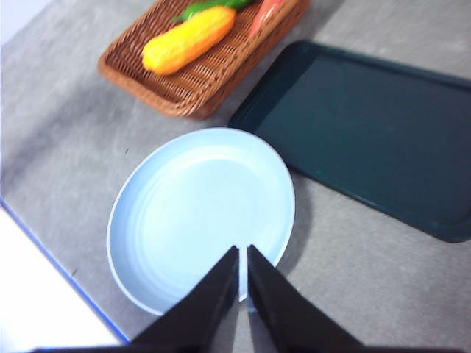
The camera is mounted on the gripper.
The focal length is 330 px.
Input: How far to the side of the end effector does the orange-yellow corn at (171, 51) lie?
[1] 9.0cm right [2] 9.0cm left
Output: [2] 9.0cm left
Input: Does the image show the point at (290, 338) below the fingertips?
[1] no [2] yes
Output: [2] yes
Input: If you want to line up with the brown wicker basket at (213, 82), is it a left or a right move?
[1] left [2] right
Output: [1] left
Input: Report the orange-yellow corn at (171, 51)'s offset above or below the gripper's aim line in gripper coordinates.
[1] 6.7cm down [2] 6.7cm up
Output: [2] 6.7cm up
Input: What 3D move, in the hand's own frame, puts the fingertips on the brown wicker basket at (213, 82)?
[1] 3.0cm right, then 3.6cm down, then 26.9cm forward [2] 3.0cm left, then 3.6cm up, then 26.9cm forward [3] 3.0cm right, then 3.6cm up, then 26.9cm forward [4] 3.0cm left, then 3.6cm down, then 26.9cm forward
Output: [2] 3.0cm left, then 3.6cm up, then 26.9cm forward
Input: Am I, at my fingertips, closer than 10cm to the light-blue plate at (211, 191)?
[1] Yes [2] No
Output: [2] No
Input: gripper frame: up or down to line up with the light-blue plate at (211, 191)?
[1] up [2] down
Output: [2] down
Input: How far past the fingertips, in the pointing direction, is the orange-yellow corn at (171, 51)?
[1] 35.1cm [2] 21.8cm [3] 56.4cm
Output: [1] 35.1cm
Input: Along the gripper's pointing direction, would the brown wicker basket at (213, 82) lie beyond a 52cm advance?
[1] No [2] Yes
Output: [1] No
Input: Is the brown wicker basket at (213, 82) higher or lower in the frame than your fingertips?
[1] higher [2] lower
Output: [1] higher
